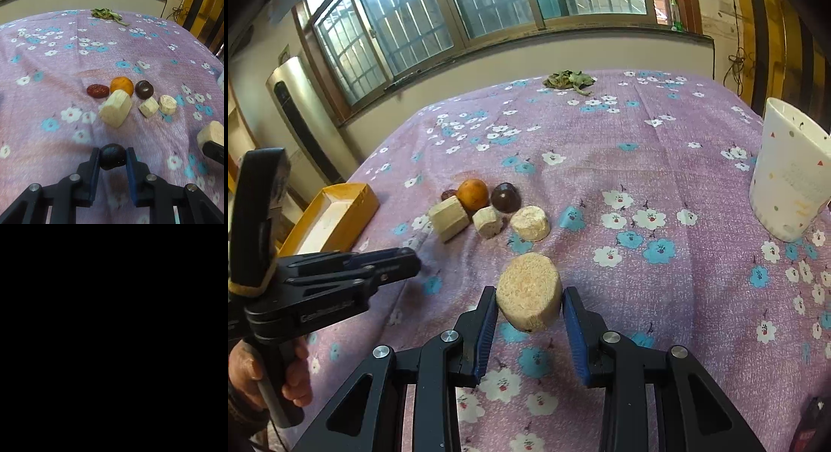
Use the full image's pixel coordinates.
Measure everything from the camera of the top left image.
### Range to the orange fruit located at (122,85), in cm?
Roughly 17 centimetres.

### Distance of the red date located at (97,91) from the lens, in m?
I'd say 0.17 metres.

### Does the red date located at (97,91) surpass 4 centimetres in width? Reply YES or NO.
NO.

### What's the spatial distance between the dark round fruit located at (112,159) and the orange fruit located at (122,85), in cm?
Straight line: 9 centimetres.

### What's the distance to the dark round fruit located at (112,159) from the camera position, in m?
About 0.11 metres from the camera.

